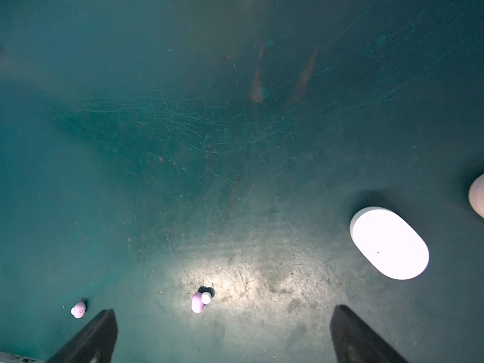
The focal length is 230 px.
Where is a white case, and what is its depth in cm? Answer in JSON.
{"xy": [389, 243], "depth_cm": 18.7}
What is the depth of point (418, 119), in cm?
19.6
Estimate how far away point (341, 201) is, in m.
0.221
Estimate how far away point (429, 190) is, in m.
0.197
